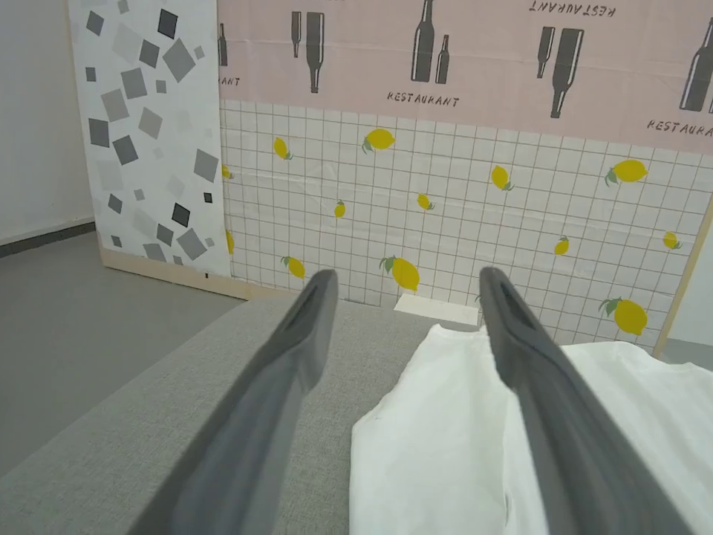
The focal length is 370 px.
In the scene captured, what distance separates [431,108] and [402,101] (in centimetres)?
7.6

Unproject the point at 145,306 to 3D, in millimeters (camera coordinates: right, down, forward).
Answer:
(-685, 125, 1253)

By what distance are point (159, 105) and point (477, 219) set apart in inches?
38.67

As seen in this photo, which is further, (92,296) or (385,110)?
(92,296)

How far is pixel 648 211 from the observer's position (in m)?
0.774

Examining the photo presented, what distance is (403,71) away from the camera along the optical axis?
854 millimetres

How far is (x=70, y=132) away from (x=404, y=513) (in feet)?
6.453

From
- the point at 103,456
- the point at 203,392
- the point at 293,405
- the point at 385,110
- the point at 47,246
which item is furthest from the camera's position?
the point at 47,246

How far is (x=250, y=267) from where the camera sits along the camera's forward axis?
4.012 ft

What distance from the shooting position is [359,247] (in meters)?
1.064

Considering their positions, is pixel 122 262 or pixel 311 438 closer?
pixel 311 438

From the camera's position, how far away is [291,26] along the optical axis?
0.903 metres

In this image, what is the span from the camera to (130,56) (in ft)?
3.550

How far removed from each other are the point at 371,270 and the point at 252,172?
1.470 ft

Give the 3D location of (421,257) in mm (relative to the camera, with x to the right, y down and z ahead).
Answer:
(181, -30, 1010)

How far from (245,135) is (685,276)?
1201 mm

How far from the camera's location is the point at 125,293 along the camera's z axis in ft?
4.351

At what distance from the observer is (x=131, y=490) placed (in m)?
0.265

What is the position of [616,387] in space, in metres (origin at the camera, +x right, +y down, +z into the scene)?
(0.282, 0.131, 0.370)

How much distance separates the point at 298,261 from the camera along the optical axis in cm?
115.1

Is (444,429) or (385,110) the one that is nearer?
(444,429)

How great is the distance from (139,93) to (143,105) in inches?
1.43

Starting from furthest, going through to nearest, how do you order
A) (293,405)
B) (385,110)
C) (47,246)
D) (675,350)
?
(47,246) → (675,350) → (385,110) → (293,405)
